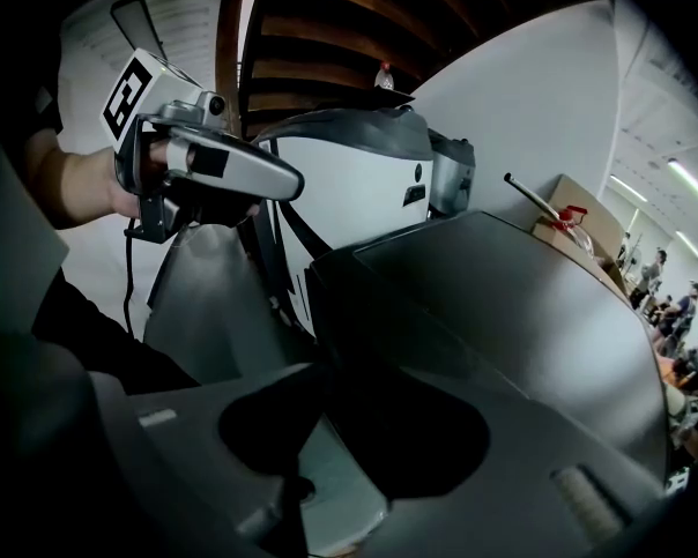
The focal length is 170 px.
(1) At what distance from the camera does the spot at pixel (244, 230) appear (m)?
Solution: 1.329
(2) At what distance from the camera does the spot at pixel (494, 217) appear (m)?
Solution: 0.388
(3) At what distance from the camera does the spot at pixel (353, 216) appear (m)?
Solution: 0.407
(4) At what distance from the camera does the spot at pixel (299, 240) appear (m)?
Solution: 0.501
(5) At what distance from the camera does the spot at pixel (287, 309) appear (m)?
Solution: 0.968
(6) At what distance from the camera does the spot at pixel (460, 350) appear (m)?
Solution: 0.121
